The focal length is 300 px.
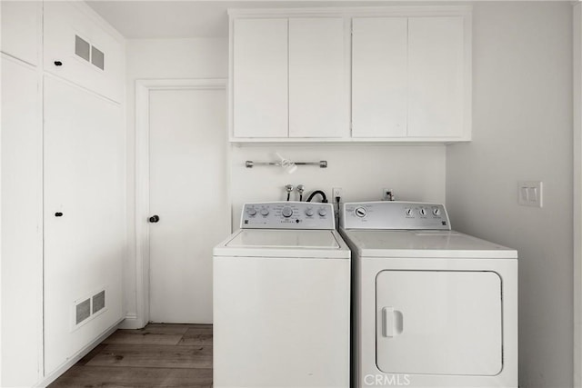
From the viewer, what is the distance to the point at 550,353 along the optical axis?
1.34m

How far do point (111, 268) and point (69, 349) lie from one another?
556 millimetres

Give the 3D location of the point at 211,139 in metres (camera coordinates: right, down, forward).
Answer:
(-0.65, -0.45, 2.45)

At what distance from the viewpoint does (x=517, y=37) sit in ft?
5.06

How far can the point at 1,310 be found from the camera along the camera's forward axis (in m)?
1.39

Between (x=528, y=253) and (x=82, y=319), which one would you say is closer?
(x=528, y=253)

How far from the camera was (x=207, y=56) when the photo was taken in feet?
7.80

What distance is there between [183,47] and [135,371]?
2344 mm

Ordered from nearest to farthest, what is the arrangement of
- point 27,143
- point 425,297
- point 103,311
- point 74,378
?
point 425,297 → point 27,143 → point 74,378 → point 103,311

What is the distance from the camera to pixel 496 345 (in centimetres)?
126

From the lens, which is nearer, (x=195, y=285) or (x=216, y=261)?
(x=216, y=261)

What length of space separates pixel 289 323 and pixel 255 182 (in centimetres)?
123

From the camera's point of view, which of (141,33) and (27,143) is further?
(141,33)

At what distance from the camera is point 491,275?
1.26 meters

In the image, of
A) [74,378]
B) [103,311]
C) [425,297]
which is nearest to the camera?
[425,297]

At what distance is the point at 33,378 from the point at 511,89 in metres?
2.96

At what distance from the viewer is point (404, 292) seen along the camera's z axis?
4.20 feet

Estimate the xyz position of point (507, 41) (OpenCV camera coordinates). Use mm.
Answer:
(1169, -823, 1609)

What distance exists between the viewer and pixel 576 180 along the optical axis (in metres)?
1.20

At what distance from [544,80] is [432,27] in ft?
2.57

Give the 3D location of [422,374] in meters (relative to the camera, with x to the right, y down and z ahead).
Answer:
(0.57, 0.78, 1.29)

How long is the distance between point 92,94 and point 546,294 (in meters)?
2.82

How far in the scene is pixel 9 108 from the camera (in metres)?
1.42
